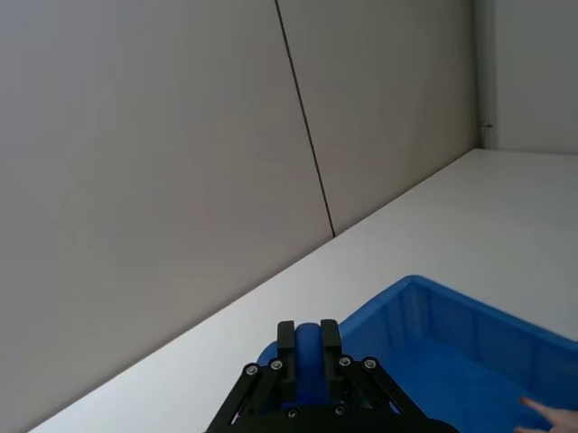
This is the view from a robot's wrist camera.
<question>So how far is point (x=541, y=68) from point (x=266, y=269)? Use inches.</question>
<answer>Around 23in, point to point.</answer>
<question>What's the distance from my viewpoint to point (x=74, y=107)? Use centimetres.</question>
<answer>The depth is 36cm.</answer>
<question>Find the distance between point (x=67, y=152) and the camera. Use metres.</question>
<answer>It's about 0.37m away.</answer>
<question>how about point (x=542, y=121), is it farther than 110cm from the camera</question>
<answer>No.</answer>
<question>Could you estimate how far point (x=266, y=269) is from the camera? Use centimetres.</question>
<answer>That's 54cm.</answer>
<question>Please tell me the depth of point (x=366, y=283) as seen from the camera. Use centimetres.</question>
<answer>46cm or so.</answer>
